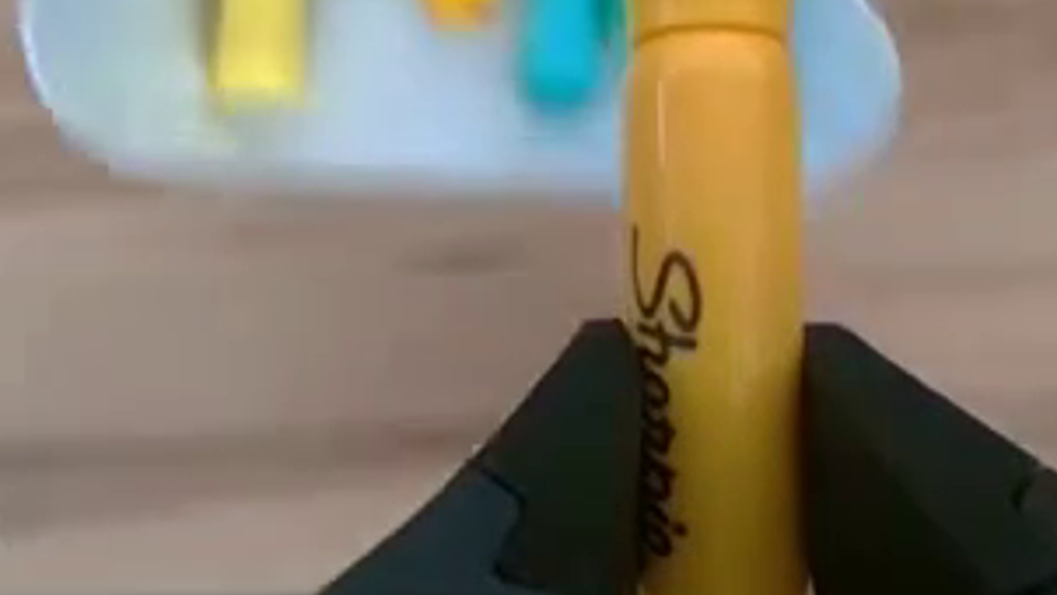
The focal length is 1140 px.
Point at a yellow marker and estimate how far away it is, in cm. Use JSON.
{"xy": [698, 75], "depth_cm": 9.7}
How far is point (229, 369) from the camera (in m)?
0.249
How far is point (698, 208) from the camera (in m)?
0.097
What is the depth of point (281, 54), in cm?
23.7
